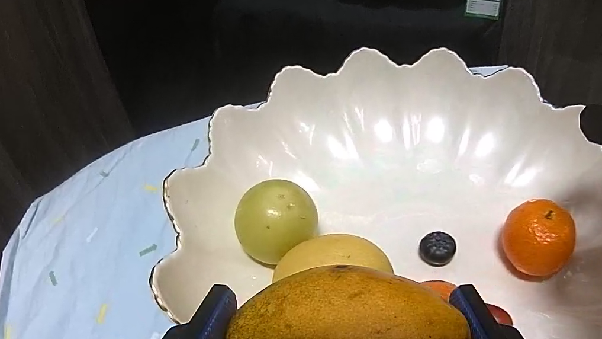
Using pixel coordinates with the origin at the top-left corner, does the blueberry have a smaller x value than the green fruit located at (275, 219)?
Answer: No.
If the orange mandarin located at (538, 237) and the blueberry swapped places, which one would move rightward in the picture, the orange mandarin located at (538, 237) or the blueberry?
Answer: The blueberry.
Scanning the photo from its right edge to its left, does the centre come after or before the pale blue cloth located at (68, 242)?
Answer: Before.
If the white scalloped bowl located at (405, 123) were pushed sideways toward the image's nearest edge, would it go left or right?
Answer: Right.
